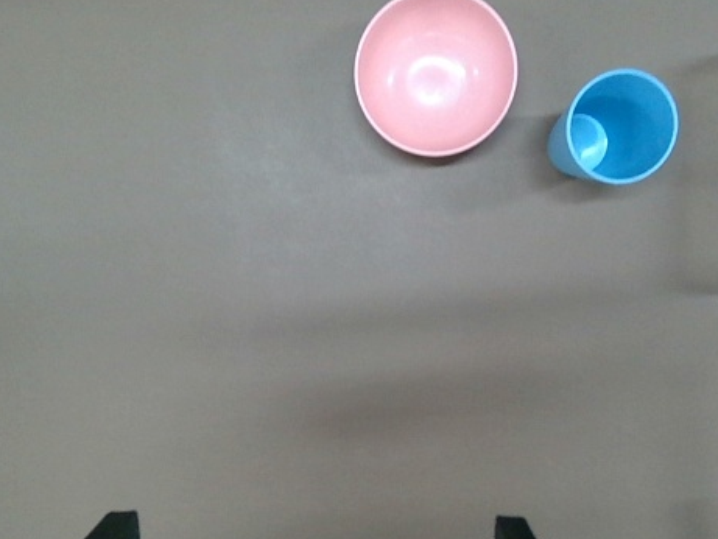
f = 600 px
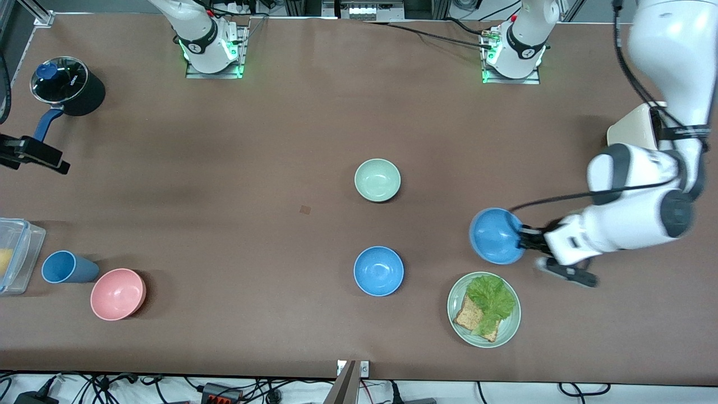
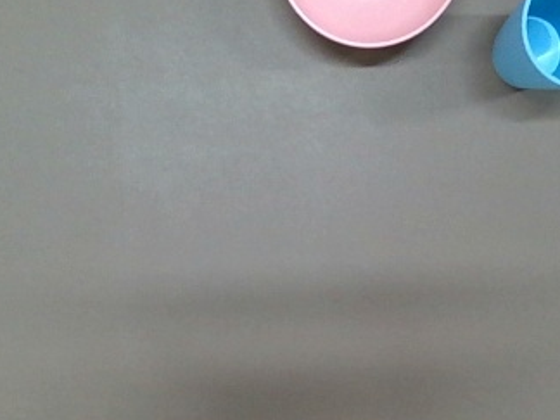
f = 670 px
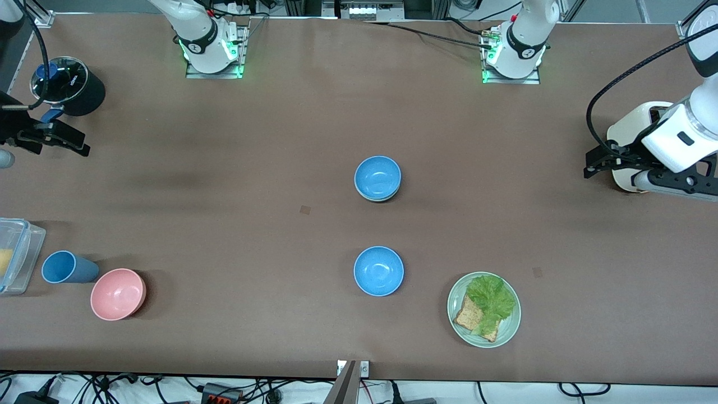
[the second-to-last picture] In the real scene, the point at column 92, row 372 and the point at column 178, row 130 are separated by 217 mm, point to point.
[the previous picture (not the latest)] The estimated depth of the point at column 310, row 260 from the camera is 555 mm.
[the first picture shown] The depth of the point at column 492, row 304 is 576 mm.
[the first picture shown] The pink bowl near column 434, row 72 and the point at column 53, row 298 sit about 424 mm from each other.
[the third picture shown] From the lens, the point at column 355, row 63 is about 548 mm away.
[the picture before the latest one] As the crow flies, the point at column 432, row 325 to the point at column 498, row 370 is 70 mm.
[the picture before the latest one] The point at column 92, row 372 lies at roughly 559 mm from the camera.
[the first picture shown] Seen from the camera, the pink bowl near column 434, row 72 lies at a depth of 550 mm.
